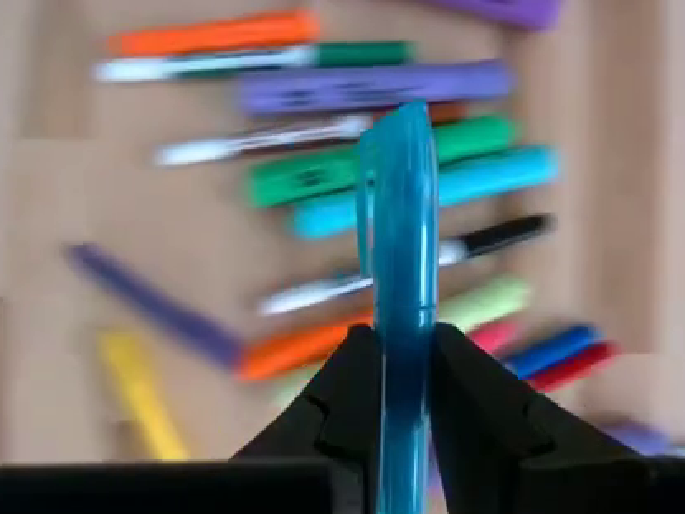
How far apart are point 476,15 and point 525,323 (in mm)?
149

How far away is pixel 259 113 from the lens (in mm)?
234

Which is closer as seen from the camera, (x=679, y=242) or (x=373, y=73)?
(x=373, y=73)

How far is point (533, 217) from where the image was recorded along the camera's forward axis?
25.2cm

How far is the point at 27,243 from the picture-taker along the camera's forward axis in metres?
0.240

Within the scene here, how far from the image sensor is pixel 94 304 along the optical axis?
24.4 cm

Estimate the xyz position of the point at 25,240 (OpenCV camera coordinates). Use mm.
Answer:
(-141, -7, 240)

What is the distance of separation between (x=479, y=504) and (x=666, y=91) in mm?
264

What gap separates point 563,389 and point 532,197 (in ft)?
0.316

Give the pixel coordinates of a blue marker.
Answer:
[400,288]

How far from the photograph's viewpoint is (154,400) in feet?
0.812

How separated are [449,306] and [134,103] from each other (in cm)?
16.9

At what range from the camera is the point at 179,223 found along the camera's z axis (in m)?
0.245

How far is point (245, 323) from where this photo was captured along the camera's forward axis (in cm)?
25.0

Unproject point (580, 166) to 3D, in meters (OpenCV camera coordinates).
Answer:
(0.116, -0.044, 0.259)

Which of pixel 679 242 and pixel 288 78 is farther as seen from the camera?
pixel 679 242

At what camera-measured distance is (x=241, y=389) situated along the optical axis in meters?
0.251
